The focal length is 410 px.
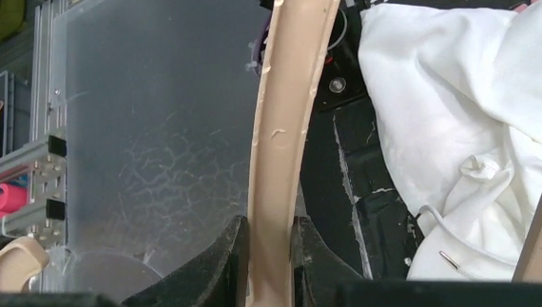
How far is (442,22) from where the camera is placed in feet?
1.328

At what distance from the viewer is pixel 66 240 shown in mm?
626

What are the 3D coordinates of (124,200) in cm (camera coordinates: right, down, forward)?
(-20.8, 6.7, 59.5)

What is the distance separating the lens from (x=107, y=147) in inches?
25.31

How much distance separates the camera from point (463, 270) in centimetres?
34.0

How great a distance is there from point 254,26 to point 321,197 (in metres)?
0.268

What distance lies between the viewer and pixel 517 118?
0.338 metres

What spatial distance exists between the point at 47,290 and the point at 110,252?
0.132m

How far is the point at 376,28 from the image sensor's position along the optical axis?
0.446 m

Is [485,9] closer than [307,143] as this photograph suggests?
Yes

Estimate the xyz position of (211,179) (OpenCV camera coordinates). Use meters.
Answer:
(-0.075, 0.033, 0.535)

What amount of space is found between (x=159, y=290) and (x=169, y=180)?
0.501m

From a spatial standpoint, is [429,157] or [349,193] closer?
[429,157]

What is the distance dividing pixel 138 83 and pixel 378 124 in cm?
39.4

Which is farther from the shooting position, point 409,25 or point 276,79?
point 409,25

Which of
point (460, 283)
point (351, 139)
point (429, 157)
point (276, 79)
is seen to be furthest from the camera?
point (351, 139)

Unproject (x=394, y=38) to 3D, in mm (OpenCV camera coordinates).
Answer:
(131, -122, 437)

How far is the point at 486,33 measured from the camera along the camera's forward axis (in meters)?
0.384

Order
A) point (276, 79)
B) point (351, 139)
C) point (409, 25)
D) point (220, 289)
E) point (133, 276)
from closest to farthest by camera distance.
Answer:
point (220, 289) → point (276, 79) → point (409, 25) → point (351, 139) → point (133, 276)

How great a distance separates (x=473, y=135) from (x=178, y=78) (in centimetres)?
41.4

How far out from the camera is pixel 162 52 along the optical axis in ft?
2.133

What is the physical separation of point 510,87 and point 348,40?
0.197m

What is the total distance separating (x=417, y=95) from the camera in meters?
0.422
